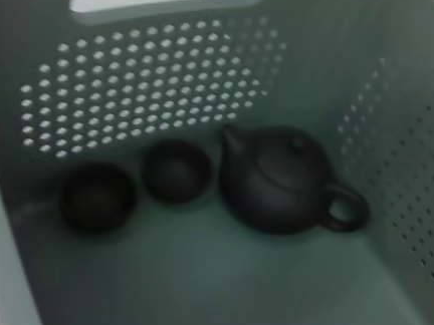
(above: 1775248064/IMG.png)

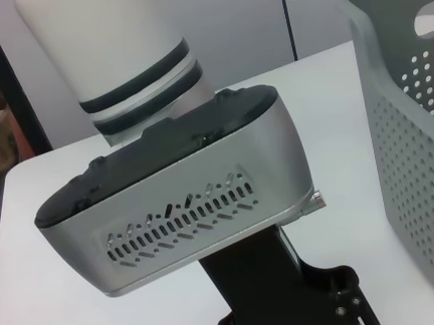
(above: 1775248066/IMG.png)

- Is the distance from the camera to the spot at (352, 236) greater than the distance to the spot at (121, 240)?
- Yes
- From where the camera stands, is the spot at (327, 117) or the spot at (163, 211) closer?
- The spot at (163, 211)
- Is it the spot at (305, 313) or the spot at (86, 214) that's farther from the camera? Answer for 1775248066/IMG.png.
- The spot at (305, 313)
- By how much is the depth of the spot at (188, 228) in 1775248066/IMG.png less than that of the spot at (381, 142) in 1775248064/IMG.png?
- 16.1 centimetres
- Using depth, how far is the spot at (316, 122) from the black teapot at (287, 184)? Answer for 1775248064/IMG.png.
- 7.0 centimetres
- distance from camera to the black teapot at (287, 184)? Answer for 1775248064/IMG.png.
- 39.3 centimetres
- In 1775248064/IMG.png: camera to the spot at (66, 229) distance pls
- 38.7 centimetres
